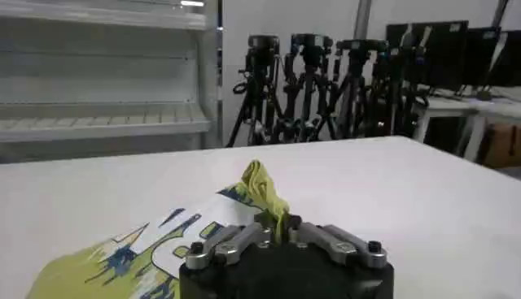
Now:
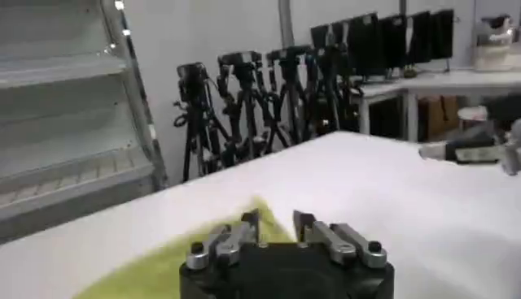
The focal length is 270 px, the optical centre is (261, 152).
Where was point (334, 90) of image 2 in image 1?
[397, 94]
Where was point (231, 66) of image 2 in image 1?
[301, 46]
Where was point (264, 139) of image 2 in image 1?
[313, 125]
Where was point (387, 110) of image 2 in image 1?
[447, 128]
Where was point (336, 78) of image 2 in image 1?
[402, 82]
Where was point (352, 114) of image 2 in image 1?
[410, 124]
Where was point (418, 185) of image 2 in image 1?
[480, 205]
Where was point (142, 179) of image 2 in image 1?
[192, 134]
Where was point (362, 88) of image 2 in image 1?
[428, 98]
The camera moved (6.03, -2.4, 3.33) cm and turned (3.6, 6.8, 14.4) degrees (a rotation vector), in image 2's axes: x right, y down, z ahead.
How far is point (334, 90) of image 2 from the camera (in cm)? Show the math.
Same point in image 1: (397, 94)
Lens distortion: small
Corrected for the turn = (397, 94) rotated by (-3.6, -6.8, -14.4) degrees = (342, 88)
Parallax in x = 342 − 334 = 8 px, too small to triangulate
Estimated depth ≈ 150.1 cm
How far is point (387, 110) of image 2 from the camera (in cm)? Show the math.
Same point in image 1: (447, 128)
Lens distortion: small
Corrected for the turn = (447, 128) rotated by (-3.6, -6.8, -14.4) degrees = (394, 108)
Parallax in x = 394 − 387 = 7 px, too small to triangulate
Estimated depth ≈ 194.1 cm
